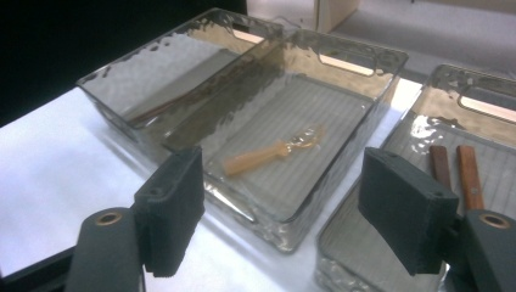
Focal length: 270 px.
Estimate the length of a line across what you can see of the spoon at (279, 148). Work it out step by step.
Real size ≈ 13.8 cm
Endpoints: (224, 170), (324, 131)
Apparent size = √((324 - 224)² + (170 - 131)²) = 107 px
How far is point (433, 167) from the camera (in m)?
0.288
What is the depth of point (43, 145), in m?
0.385
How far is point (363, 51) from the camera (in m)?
0.343
